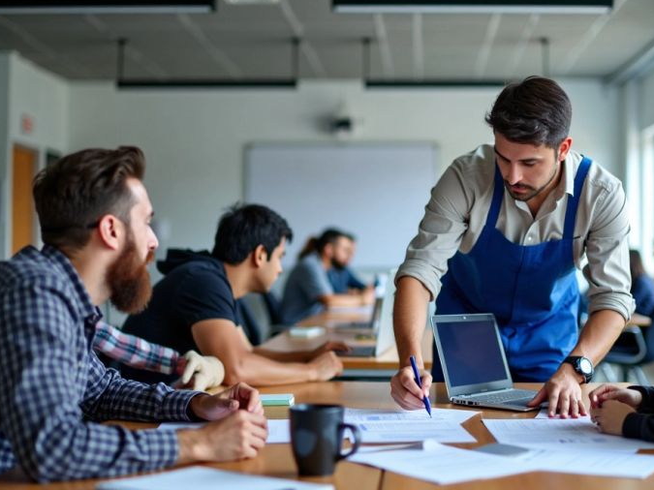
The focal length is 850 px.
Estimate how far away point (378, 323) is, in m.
3.186
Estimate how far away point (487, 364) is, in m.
1.958
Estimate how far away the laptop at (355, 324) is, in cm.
458.2
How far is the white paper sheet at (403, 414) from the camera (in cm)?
173.1
